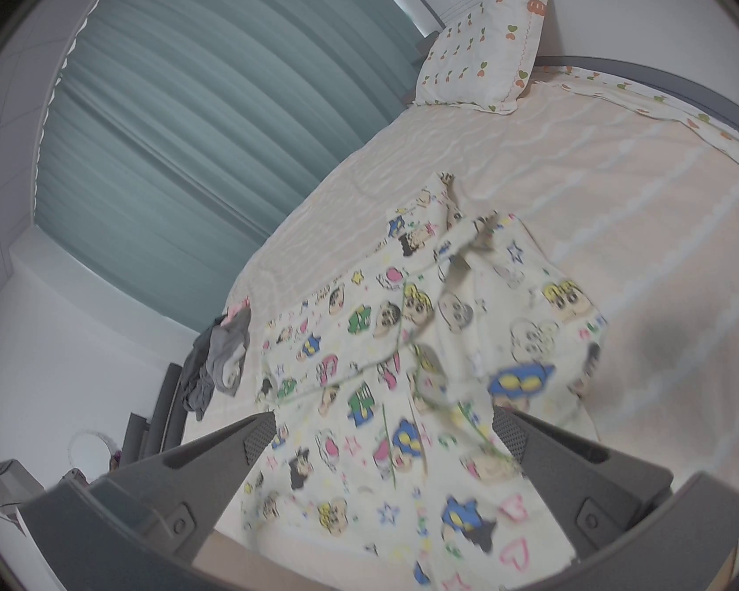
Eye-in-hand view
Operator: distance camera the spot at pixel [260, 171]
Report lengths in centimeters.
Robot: 133.9 cm
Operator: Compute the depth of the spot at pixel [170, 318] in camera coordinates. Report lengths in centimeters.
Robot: 205.2 cm
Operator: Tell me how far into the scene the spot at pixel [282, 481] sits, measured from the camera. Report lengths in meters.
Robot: 0.273 m
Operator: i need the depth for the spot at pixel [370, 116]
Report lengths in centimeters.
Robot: 120.7 cm
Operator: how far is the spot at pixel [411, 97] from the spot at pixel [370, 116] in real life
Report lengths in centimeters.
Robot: 27.8 cm
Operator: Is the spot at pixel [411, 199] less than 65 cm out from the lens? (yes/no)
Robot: Yes
